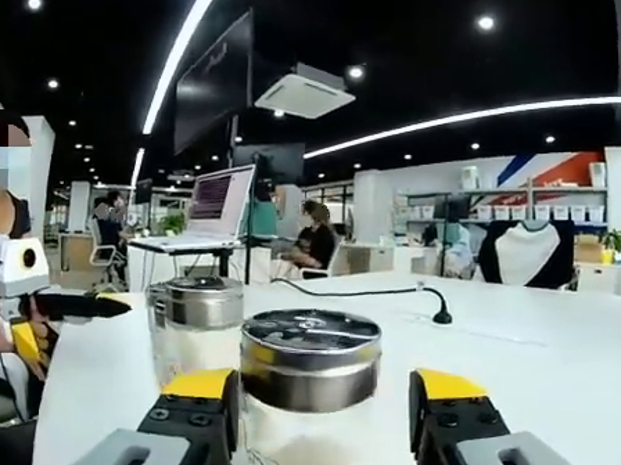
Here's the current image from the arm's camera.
<question>Note to self: check how much farther pixel (x=434, y=161) is from the camera than pixel (x=527, y=408). Answer in centimeters.</question>
<answer>490.0 cm.</answer>
<question>What's the depth of pixel (x=517, y=393) in this frame (centimeters)?</question>
<answer>Estimated at 25.3 cm.</answer>
<question>Tell me whether pixel (x=94, y=357) is closer to the camera than pixel (x=243, y=108). (yes/no)</question>
<answer>Yes.</answer>
<question>Camera-to-pixel (x=401, y=158) range (centimeters)?</question>
<answer>Roughly 520.4 cm from the viewpoint.</answer>
<question>How distant is pixel (x=94, y=357) from pixel (x=527, y=408) (centimeters)?</question>
<answer>Roughly 54.0 cm.</answer>
<question>Say the depth of pixel (x=325, y=191). Answer in centimeters.</question>
<answer>About 546.9 cm from the camera.</answer>
